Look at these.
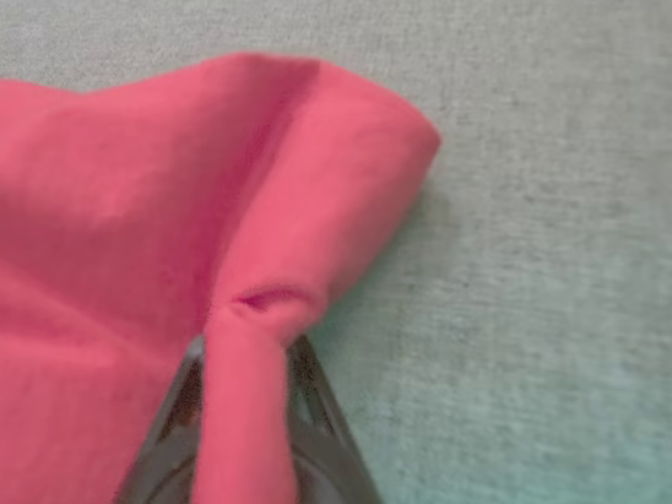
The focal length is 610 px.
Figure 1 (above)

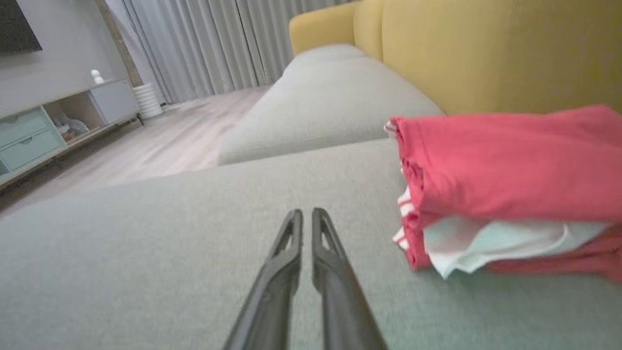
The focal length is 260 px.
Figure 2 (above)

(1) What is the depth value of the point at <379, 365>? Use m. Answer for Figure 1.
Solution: roughly 0.100 m
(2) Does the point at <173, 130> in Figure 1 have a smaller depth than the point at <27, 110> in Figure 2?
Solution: yes
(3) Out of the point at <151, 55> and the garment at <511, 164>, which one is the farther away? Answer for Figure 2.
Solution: the point at <151, 55>
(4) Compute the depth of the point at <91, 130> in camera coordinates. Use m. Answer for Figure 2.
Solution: roughly 2.272 m
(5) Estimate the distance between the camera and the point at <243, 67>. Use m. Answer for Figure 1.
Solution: roughly 0.111 m
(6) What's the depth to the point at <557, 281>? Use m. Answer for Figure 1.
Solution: roughly 0.109 m
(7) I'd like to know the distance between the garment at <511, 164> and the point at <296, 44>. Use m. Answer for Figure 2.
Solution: roughly 2.785 m
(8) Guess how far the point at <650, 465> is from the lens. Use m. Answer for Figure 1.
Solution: roughly 0.088 m
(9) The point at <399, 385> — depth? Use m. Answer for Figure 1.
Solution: roughly 0.098 m
